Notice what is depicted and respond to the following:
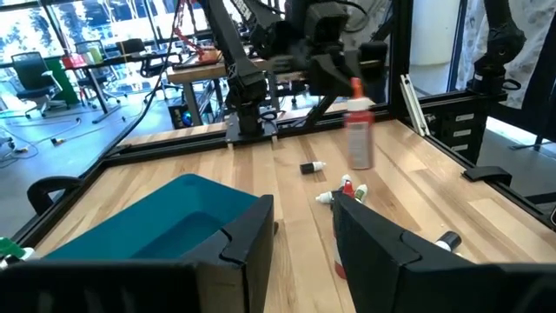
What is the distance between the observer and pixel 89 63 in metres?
3.749

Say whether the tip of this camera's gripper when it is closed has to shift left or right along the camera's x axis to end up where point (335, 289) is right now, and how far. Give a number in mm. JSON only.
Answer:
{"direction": "right", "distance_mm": 52}

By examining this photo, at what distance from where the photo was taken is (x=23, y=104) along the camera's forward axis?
4.175m

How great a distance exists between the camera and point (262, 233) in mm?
77

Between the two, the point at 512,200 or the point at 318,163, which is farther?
the point at 318,163

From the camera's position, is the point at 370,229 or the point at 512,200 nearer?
the point at 370,229

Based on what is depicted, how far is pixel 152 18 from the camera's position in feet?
12.396

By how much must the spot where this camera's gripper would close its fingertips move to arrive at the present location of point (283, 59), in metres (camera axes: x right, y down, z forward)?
(-0.005, -0.155, 0.275)

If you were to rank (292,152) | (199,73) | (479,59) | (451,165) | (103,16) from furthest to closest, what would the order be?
(103,16)
(199,73)
(479,59)
(292,152)
(451,165)

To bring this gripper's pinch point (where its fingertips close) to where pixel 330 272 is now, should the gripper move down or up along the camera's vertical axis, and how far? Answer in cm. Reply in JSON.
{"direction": "down", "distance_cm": 11.4}

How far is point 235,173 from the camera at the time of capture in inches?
22.36

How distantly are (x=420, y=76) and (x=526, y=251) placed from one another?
3.788 m

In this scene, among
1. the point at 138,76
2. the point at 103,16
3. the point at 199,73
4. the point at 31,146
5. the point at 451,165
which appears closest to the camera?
the point at 451,165

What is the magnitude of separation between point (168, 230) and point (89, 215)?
18.8 cm

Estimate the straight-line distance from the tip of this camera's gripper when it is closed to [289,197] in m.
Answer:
0.365

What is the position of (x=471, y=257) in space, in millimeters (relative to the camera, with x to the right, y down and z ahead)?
(220, 113, 320)

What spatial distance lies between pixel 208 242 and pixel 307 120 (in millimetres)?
622

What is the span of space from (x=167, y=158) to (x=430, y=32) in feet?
12.596

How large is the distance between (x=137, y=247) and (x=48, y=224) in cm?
21.1

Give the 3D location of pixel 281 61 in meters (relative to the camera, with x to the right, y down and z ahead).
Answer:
(0.002, -0.134, 0.384)

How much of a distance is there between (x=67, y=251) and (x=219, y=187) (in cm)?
19.6

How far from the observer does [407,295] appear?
0.186 ft

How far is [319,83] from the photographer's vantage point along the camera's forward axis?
0.393 m

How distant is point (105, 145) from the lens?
3.201 m

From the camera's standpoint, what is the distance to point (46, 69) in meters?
3.954

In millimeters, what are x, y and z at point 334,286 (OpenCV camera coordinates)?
(60, 142, 312)

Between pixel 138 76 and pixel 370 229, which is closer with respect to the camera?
pixel 370 229
